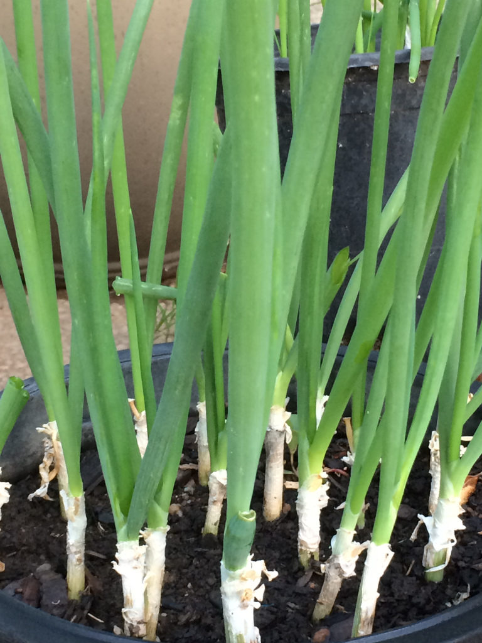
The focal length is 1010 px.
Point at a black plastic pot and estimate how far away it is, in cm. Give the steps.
Position in the image: (359, 151)
Edge pixels: (316, 24), (349, 333)
Span in pixels = sqrt((349 - 316)^2 + (333 - 24)^2) = 311 px
True span ≈ 21.1 cm
Depth = focal length * true span / span in pixels = 1010 * 21.1 / 311 = 68.5 cm
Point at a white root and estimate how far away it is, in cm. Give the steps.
Position in the image: (275, 461)
Edge pixels: (270, 519), (279, 406)
Span in pixels = sqrt((279 - 270)^2 + (519 - 406)^2) = 113 px
True span ≈ 5.5 cm
Depth = focal length * true span / span in pixels = 1010 * 5.5 / 113 = 49.2 cm
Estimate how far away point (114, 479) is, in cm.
40.0
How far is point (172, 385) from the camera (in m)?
0.37
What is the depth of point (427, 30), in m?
0.66
